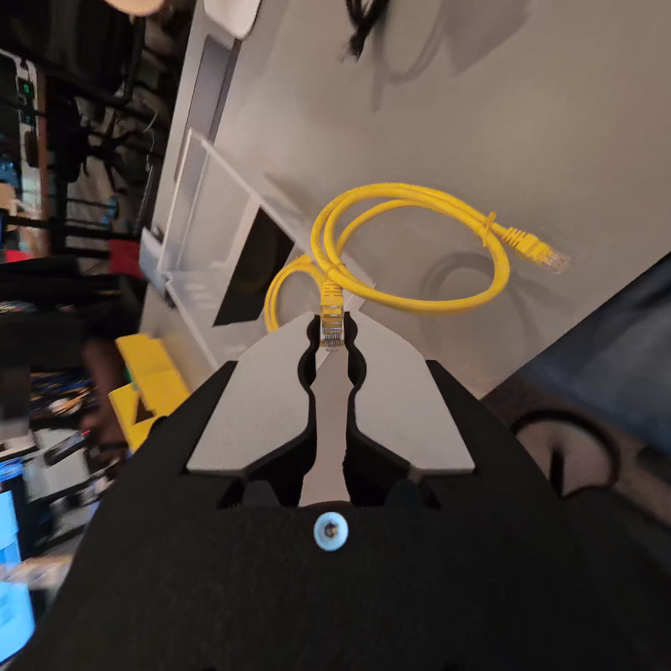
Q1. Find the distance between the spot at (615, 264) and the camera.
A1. 19.7 centimeters

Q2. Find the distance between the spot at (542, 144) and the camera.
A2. 21.6 centimeters

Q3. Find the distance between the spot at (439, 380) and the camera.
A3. 8.6 centimeters

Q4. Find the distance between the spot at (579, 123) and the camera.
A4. 20.2 centimeters

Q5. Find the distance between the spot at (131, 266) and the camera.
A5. 212.1 centimeters

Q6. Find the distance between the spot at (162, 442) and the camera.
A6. 6.8 centimeters

